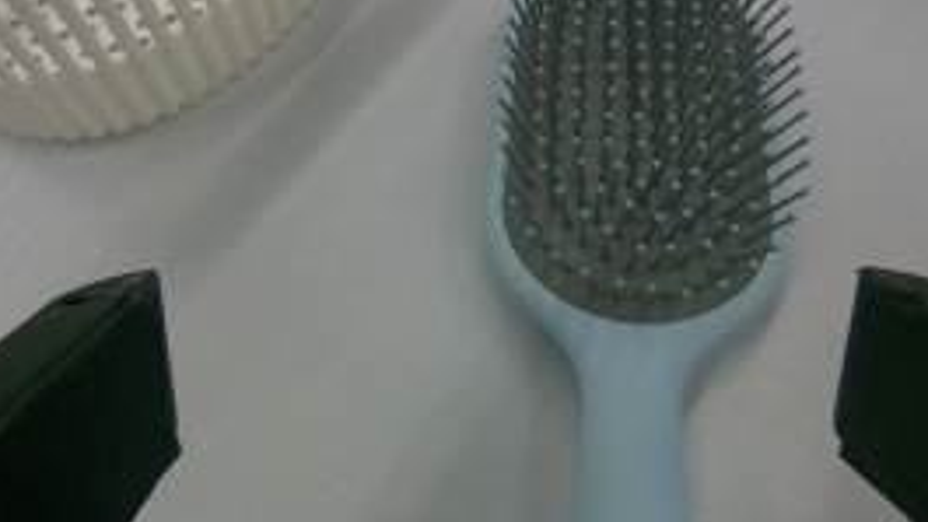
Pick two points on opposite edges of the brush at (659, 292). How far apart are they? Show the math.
Physical size ≈ 5.9 cm
Endpoints: (500, 275), (768, 304)
Size in the image = √((768 - 500)² + (304 - 275)²) = 270 px
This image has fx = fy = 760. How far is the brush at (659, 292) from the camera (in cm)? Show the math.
Depth = focal length × physical size / size in the image = 760 × 5.9 / 270 = 16.6 cm
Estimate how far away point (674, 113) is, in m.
0.176
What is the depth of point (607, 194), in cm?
17.0
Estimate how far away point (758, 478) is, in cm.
17.2
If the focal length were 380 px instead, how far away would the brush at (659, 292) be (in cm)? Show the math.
Depth = focal length × physical size / size in the image = 380 × 5.9 / 270 = 8.3 cm
